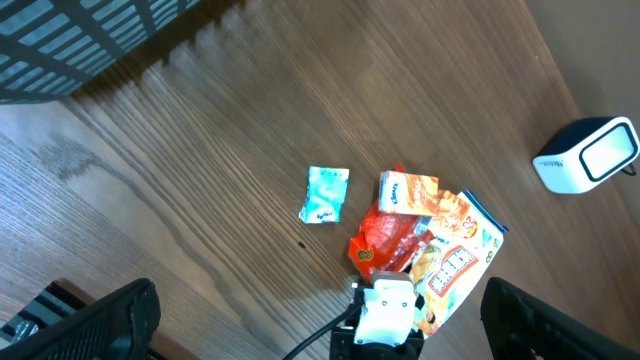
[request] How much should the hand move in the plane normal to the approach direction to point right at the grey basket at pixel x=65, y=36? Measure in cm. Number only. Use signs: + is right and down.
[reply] [-16.0, -6.5]
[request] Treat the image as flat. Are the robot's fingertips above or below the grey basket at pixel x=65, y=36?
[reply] below
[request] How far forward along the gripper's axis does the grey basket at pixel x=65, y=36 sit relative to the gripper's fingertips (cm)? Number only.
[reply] 15.0
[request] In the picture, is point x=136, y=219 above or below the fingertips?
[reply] above
